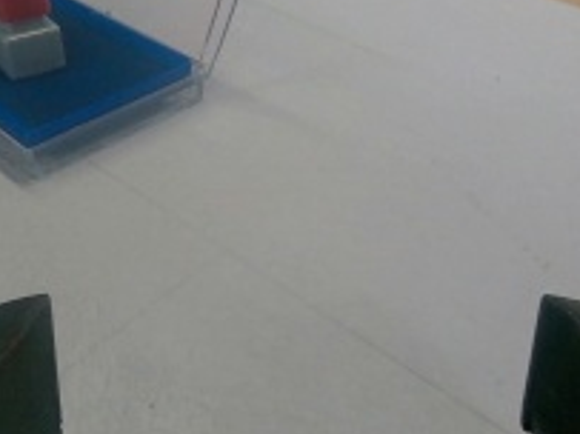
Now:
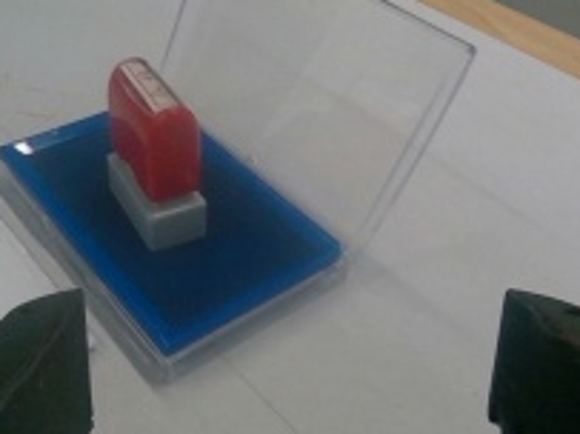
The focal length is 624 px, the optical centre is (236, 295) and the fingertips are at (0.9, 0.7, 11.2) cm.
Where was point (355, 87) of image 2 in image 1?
out of view
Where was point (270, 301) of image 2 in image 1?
[125, 104]
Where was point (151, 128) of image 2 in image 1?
out of view
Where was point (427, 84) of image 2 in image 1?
out of view
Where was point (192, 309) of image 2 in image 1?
[53, 113]
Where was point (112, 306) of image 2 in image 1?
out of view
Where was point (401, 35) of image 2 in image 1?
out of view
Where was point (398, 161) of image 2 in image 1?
out of view
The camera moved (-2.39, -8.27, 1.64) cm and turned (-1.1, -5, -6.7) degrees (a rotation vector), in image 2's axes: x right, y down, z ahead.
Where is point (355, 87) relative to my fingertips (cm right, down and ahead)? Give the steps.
Same point in image 1: out of view, so can't triangulate
Depth by eye: about 24.6 cm
Right of the camera = (x - centre x) * depth / focal length = (355 - 236) * 24.6 / 624 = 4.7 cm
Down from the camera = (y - centre y) * depth / focal length = (87 - 295) * 24.6 / 624 = -8.2 cm
Offset = (right, down, depth) - fingertips = (4.7, -8.2, 24.6) - (0.9, 0.7, 11.2) = (3.8, -8.9, 13.4) cm
Between the fingers? no
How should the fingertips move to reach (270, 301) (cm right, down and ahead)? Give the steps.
Same point in image 1: (125, 104)
Lens distortion: small
Corrected for the turn = (125, 104) rotated by (1.1, 5, 6.7) degrees = (203, 84)
Disparity in y = 84 - 301 = -217 px
Pixels from centre = 84 - 295 = -211 px
Depth = (focal length * move down - pixels from centre * move ahead) / disparity = (624 * (-8.27) - (-211) * 1.64) / (-217) = (-5160.48 - (-346.04)) / (-217) = -4814.44 / (-217) = 22.2 cm
Right of the camera = (x - centre x) * depth / focal length = (270 - 236) * 22.2 / 624 = 1.2 cm
Down from the camera = (y - centre y) * depth / focal length = (301 - 295) * 22.2 / 624 = 0.2 cm
Offset = (right, down, depth) - fingertips = (1.2, 0.2, 22.2) - (0.9, 0.7, 11.2) = (0.3, -0.5, 11.0) cm
Between the fingers? no
